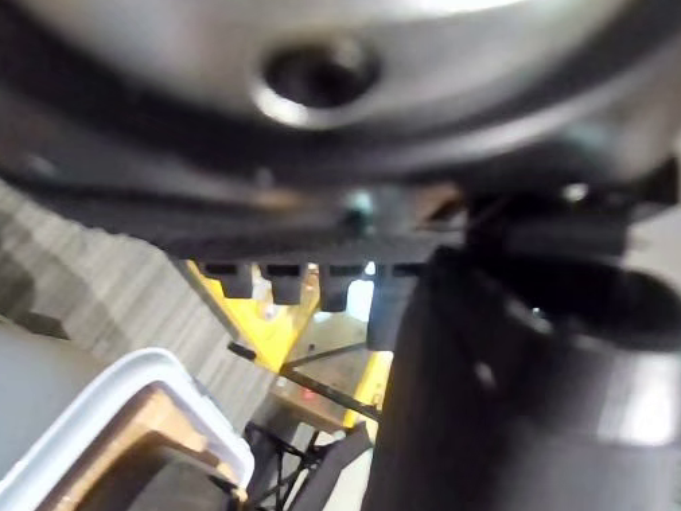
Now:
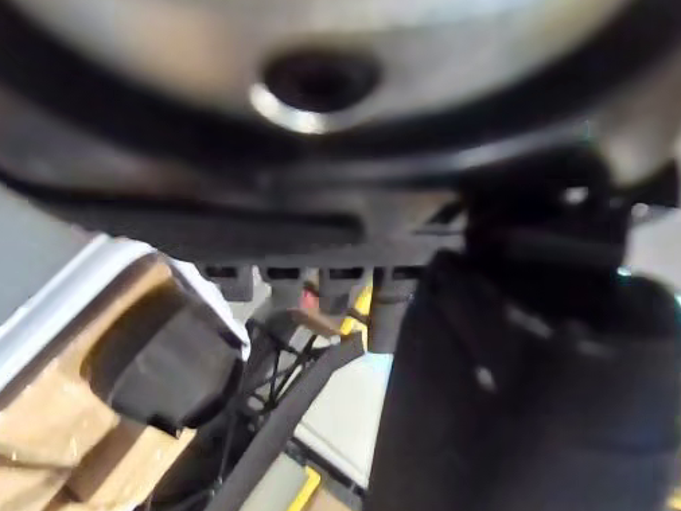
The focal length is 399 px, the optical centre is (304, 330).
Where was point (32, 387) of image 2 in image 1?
out of view
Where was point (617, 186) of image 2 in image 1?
on the gripper
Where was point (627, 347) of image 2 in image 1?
on the gripper
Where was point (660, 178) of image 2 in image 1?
on the gripper
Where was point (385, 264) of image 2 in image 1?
on the gripper
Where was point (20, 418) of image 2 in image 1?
out of view
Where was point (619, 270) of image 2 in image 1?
on the gripper
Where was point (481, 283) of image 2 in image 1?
on the gripper
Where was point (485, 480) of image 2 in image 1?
on the gripper
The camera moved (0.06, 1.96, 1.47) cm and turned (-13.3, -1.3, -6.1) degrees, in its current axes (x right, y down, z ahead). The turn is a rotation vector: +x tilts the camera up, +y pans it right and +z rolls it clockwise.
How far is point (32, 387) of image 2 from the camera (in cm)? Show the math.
Match in image 1: out of view, so can't triangulate
Depth ≈ 34.5 cm
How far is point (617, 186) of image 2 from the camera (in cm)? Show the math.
Match in image 1: it moves with the camera, so can't triangulate
Depth ≈ 5.2 cm
